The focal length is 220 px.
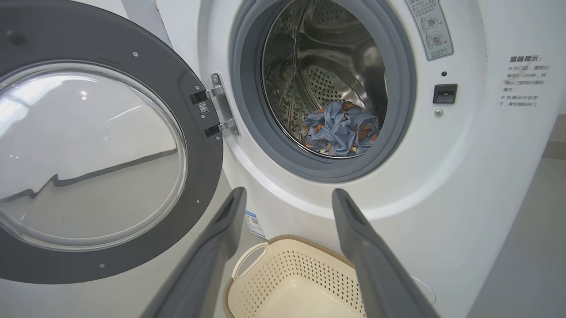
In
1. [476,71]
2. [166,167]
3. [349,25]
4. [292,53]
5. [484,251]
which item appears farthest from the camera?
[292,53]

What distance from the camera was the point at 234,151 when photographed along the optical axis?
1.660 ft

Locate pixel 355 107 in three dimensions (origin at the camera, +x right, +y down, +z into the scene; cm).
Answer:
(14.8, -10.3, 44.5)

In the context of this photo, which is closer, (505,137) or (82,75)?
(505,137)

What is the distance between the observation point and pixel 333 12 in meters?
0.499

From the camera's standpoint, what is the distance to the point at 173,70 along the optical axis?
372 millimetres

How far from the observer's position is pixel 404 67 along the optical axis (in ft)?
0.790

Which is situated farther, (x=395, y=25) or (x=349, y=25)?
(x=349, y=25)

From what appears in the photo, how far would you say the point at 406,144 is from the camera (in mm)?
286

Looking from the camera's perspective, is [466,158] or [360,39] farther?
[360,39]

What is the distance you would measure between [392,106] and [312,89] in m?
0.414

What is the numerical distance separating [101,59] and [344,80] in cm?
52.9

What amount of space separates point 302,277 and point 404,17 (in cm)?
54.5

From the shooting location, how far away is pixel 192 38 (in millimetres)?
388

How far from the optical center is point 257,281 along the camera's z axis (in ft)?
1.594

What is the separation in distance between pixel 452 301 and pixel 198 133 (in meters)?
0.541

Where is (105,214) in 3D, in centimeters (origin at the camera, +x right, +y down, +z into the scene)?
(-32.9, 10.5, 38.5)

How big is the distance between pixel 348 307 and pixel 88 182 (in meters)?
0.551

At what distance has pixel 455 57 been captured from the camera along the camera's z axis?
21.1 cm

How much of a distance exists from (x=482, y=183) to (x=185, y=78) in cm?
46.3

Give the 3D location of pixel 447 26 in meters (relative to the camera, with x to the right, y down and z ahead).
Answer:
(0.158, -0.128, 0.202)

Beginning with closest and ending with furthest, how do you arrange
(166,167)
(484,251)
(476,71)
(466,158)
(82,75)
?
(476,71) < (466,158) < (484,251) < (82,75) < (166,167)

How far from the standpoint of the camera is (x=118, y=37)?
0.323 meters
